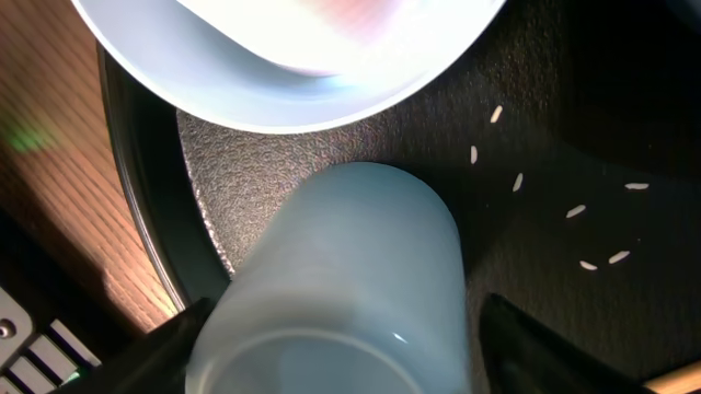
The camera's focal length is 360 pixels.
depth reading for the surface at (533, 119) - 13 centimeters
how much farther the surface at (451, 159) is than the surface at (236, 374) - 6 centimeters
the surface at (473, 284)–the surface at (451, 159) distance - 5 centimeters
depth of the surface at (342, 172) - 13 centimeters
